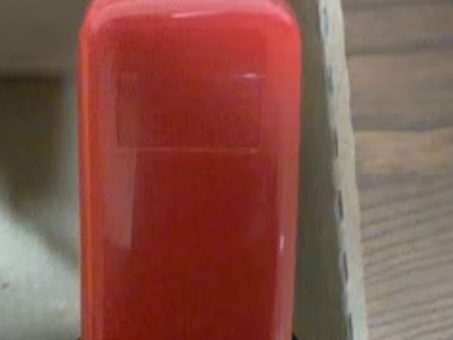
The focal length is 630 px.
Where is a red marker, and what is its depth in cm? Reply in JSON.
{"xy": [190, 39], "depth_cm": 5.6}
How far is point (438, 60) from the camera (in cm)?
24.2
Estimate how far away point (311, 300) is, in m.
0.103
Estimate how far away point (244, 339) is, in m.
0.059
